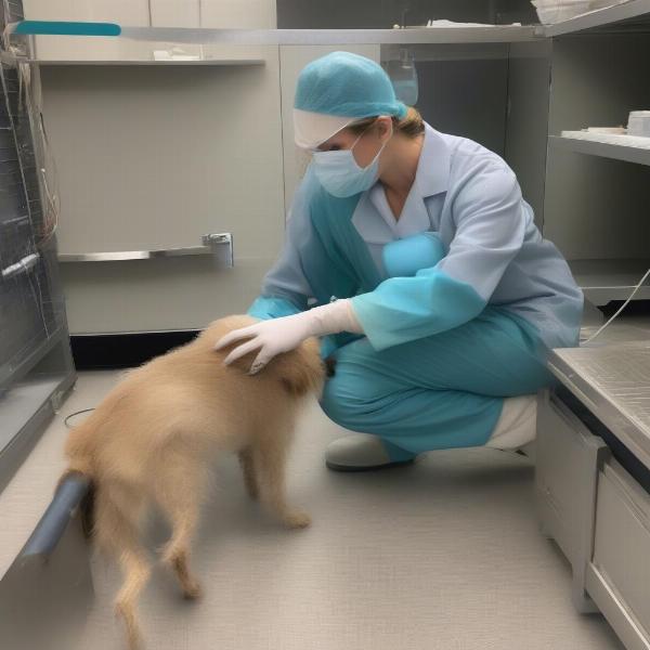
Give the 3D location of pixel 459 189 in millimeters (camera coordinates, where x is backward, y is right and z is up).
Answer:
(-1350, 253, 255)

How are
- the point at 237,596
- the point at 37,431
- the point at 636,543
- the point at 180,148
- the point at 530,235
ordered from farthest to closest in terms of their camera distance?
1. the point at 180,148
2. the point at 37,431
3. the point at 530,235
4. the point at 237,596
5. the point at 636,543

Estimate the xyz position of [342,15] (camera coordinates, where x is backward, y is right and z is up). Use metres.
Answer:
(-2.37, 0.06, 1.02)

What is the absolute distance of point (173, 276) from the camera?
2240 millimetres

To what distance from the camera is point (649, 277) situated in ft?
6.97

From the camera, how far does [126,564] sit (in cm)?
107

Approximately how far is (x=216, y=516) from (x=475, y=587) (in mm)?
523

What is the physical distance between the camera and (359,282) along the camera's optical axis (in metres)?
1.62

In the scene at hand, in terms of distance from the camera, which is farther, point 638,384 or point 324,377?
point 324,377

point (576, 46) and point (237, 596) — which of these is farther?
point (576, 46)

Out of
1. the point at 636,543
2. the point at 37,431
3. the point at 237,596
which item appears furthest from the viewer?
the point at 37,431

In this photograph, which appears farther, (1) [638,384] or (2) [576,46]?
(2) [576,46]

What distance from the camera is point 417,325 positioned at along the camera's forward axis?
50.6 inches

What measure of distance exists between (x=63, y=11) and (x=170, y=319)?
3.03 ft

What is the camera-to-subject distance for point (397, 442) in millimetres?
1480

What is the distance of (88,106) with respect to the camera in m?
2.04

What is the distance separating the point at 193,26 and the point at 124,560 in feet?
5.02

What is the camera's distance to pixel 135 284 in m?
2.22

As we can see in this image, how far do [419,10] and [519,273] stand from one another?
1386mm

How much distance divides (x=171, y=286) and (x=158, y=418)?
3.98ft

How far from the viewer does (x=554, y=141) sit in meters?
2.02

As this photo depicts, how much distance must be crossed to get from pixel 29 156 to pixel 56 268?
32 cm

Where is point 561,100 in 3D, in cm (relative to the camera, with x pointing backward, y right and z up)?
(-206, 68, 64)
